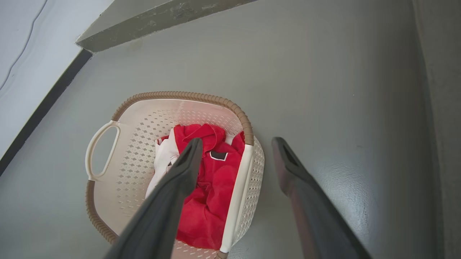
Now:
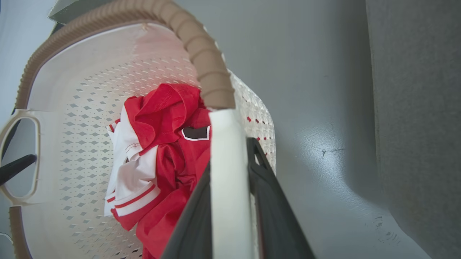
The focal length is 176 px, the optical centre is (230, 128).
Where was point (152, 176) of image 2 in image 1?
out of view
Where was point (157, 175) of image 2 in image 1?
out of view
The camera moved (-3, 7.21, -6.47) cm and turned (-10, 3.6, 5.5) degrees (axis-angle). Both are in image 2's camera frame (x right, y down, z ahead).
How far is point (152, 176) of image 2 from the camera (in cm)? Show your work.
Match in image 1: out of view, so can't triangulate
Estimated depth: about 19.8 cm
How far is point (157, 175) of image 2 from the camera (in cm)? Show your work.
Match in image 1: out of view, so can't triangulate
Estimated depth: about 20.1 cm
